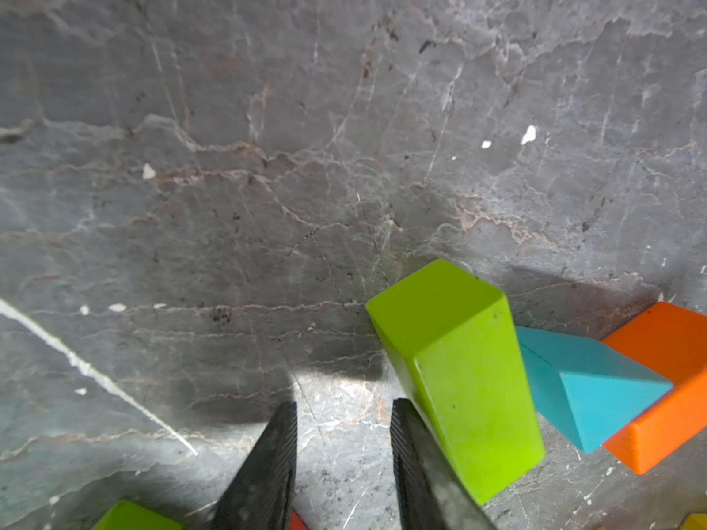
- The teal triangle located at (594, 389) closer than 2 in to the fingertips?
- No
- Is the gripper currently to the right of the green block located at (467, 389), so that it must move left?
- No
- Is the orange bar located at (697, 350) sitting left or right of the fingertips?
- Right
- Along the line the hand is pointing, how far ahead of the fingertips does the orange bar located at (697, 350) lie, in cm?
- About 1.8 cm
